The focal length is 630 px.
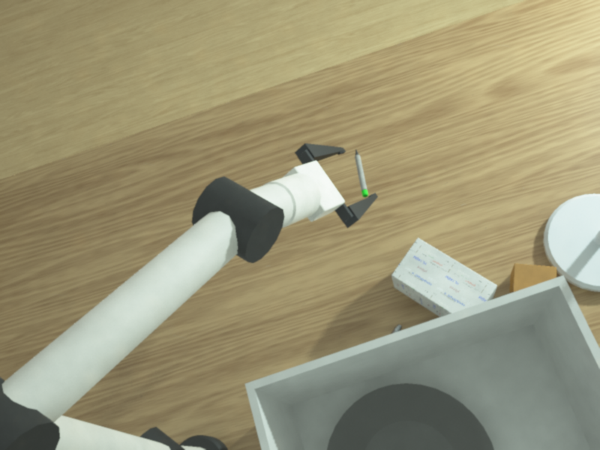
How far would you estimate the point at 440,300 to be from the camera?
2.981 ft

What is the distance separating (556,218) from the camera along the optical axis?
0.970 metres

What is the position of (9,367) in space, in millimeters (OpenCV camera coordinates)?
(-498, 244, 1086)

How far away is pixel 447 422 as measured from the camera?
0.903m

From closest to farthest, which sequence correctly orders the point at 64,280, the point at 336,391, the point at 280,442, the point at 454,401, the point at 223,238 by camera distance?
the point at 223,238 < the point at 280,442 < the point at 454,401 < the point at 336,391 < the point at 64,280

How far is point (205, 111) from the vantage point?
1.192 meters

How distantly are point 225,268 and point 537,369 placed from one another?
512 mm

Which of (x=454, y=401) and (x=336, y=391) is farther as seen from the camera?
(x=336, y=391)

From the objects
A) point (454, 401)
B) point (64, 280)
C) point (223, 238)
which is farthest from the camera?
point (64, 280)

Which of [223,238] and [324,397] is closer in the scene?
[223,238]

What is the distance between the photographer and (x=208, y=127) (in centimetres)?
117.8

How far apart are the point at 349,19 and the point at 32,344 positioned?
56.25 inches

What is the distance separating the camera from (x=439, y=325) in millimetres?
749

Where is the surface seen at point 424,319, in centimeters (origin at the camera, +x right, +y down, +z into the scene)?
(19.2, 14.5, 97.4)

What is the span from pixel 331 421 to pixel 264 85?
1313 millimetres

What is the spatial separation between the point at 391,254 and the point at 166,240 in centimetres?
39.3

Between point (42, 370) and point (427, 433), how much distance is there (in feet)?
1.947

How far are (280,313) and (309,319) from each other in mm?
48

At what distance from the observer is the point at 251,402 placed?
0.761 meters

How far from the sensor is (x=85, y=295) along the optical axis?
3.625ft

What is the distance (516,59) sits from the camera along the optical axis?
43.31 inches

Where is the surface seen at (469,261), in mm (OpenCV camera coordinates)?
(266, 57, 992)
